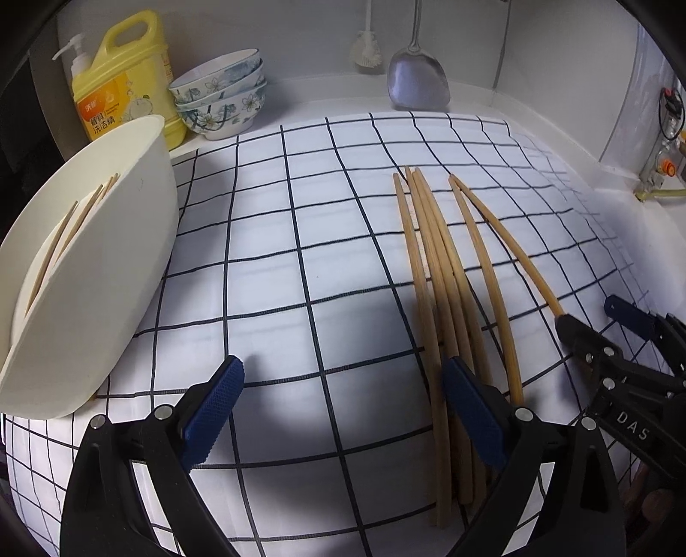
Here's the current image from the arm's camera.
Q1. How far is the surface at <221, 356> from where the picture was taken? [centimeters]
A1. Close to 12.2 centimeters.

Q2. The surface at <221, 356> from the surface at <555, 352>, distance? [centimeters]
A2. It comes to 19.3 centimeters.

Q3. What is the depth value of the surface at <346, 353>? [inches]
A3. It's 4.9 inches away.

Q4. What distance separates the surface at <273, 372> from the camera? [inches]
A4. Close to 4.7 inches.

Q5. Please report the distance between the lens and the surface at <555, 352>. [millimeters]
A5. About 119 millimeters from the camera.

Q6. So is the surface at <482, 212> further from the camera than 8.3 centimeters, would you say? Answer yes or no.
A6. Yes

